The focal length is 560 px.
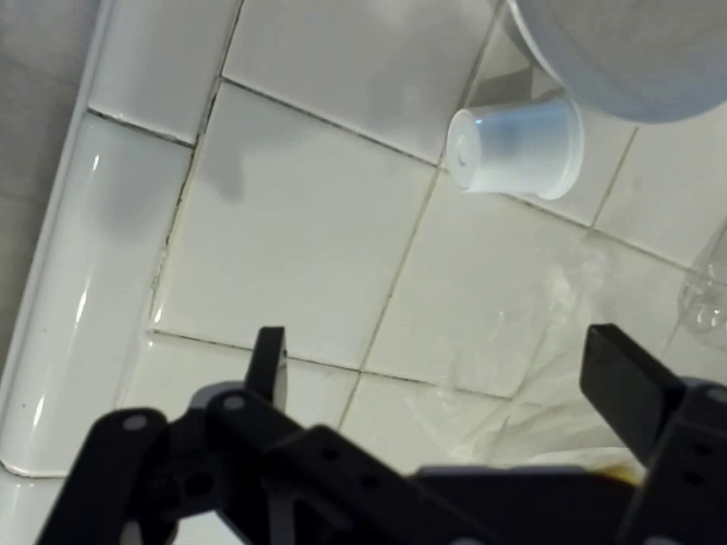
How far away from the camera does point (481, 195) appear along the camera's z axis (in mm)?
287

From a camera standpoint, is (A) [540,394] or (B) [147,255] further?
(A) [540,394]

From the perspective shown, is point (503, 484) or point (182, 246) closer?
point (503, 484)

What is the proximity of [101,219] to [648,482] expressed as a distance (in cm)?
19.9

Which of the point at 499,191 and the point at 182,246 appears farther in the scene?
the point at 499,191

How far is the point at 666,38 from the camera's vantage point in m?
0.28

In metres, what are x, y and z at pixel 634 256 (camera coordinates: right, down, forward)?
(0.164, -0.009, 0.347)

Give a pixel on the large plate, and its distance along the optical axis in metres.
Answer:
(661,60), 0.276 metres

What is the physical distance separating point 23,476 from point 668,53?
1.156 ft

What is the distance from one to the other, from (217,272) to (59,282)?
0.205ft

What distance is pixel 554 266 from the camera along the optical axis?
323 mm

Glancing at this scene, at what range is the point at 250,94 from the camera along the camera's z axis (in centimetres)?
22.3

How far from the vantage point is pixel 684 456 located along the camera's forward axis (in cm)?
9.3

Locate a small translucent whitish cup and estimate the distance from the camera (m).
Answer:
(517, 147), 0.241 m

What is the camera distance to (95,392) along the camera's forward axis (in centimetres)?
23.1

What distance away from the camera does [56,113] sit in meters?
0.98

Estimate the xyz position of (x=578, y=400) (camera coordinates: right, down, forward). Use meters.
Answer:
(0.136, 0.082, 0.362)

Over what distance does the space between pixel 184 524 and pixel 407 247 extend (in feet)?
0.58

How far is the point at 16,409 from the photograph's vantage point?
222 millimetres
